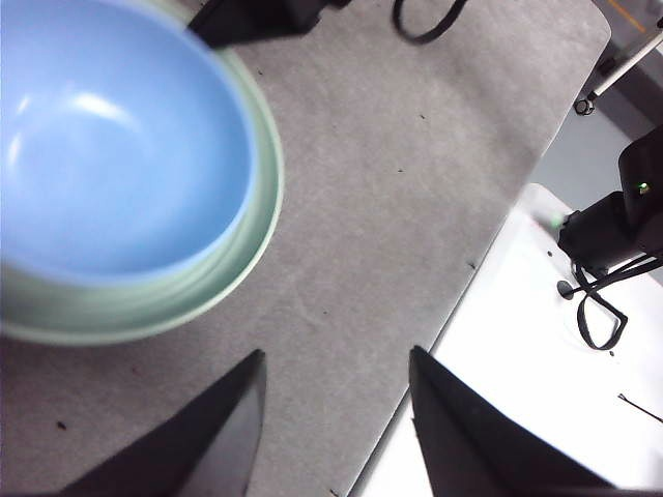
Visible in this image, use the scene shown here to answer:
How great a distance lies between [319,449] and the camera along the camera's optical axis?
29.5cm

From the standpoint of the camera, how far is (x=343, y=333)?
0.337m

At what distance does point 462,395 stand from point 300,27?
25.7cm

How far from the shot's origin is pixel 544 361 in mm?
403

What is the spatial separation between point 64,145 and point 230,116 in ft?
0.290

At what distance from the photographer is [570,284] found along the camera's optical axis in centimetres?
46.0

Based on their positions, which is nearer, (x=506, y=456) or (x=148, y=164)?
(x=506, y=456)

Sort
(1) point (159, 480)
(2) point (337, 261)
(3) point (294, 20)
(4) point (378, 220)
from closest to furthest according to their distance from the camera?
(1) point (159, 480), (3) point (294, 20), (2) point (337, 261), (4) point (378, 220)

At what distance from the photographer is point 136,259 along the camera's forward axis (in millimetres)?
262

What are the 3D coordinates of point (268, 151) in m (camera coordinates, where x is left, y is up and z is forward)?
(0.049, 0.068, 0.327)

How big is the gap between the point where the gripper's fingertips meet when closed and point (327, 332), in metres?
0.211

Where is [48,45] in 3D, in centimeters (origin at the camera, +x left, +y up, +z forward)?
(14.5, 10.2, 23.4)

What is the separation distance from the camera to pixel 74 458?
24.2 centimetres

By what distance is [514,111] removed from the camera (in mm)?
551

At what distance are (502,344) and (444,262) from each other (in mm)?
82

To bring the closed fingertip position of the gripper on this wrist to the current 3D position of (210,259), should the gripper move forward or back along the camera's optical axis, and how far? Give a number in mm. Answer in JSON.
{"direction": "forward", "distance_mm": 152}

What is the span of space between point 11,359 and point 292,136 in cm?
24.8

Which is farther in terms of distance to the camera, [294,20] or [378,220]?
[378,220]

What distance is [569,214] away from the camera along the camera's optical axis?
0.507 metres

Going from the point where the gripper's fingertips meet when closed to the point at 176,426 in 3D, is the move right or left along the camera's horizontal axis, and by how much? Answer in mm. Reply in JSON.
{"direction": "left", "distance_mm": 30}

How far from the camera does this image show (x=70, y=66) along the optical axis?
0.804 ft

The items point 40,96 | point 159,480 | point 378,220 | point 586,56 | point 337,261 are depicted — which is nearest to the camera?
point 159,480

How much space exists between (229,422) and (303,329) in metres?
0.235

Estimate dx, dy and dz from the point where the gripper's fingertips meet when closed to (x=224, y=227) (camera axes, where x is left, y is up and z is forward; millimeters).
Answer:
(65, 42, 139)

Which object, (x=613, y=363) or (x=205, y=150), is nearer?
(x=205, y=150)

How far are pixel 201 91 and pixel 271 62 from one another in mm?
171

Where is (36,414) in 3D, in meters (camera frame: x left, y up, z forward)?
(0.155, -0.085, 0.242)
